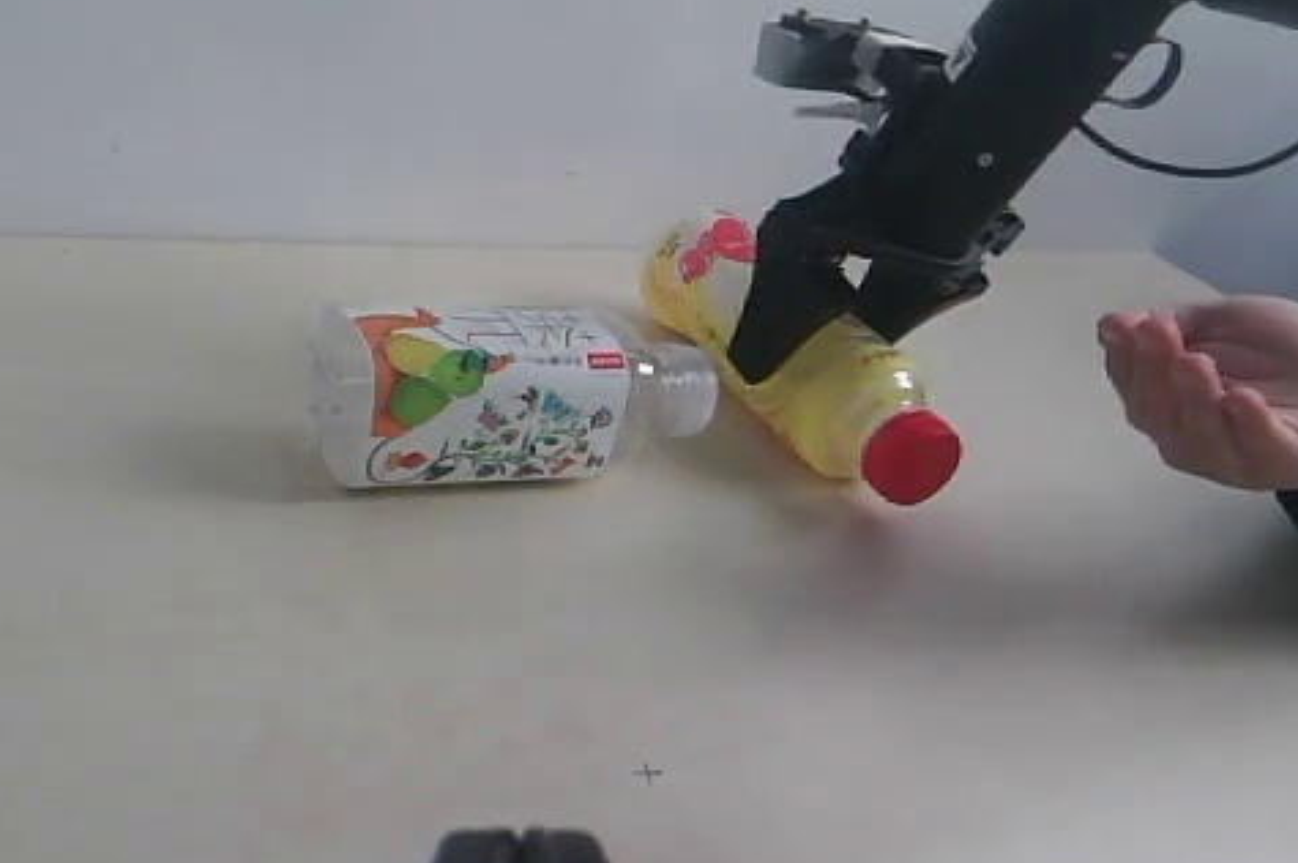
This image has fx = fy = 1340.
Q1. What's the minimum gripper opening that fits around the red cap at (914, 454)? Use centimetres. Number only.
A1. 4.1

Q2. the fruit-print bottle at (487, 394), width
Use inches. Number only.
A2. 2.8

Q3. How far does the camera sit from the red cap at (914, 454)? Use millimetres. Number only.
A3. 588

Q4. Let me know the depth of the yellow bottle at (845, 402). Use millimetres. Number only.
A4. 599

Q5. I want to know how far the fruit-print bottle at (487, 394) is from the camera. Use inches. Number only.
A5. 20.8

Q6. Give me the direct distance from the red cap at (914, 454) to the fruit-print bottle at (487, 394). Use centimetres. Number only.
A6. 19.5

